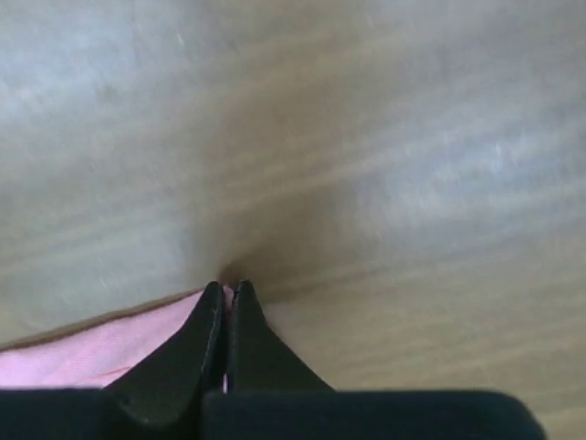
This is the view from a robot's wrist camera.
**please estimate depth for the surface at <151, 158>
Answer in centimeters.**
13.7 centimeters

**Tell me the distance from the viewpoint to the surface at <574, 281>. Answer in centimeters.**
15.0 centimeters

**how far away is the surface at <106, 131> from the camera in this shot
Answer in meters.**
0.134 meters

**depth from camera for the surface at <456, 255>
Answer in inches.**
5.8 inches

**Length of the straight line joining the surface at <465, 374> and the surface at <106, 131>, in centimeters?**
12.0 centimeters

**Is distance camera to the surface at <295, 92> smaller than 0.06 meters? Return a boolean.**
False

